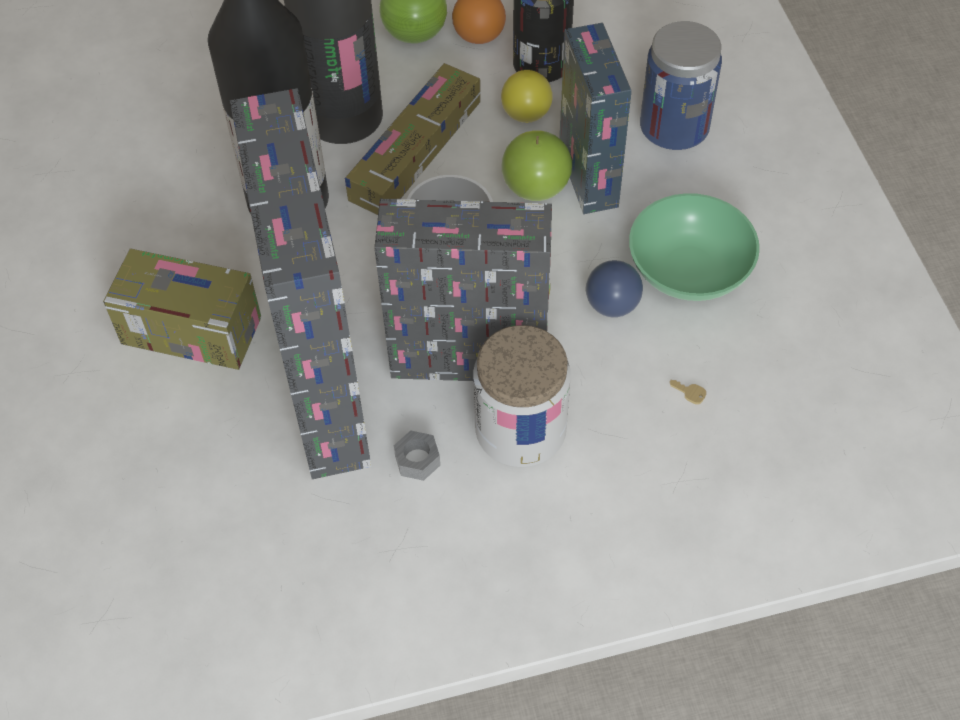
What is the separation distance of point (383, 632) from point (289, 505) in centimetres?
15.5

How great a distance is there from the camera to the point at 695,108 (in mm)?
1439

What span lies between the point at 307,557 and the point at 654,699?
1026 mm

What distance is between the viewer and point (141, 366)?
1.353 metres

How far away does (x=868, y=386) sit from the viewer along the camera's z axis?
1.328m

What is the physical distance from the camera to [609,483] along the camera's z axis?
1.274 meters

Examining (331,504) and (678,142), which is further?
(678,142)

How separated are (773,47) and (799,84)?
63 millimetres

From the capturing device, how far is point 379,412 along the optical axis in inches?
51.96

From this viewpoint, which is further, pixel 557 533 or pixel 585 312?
pixel 585 312

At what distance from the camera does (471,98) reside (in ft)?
4.963

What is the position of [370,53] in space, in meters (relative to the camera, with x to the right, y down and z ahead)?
(-0.114, -0.319, 1.430)

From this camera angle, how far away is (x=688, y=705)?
210.0cm

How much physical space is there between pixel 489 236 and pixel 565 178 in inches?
11.04

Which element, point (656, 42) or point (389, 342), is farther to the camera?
point (656, 42)

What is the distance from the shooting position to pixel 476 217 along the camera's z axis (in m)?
1.183

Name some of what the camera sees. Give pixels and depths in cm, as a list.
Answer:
- jar (680, 85): 140.9 cm

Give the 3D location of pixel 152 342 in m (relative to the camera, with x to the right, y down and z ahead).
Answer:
(-0.321, -0.017, 1.347)
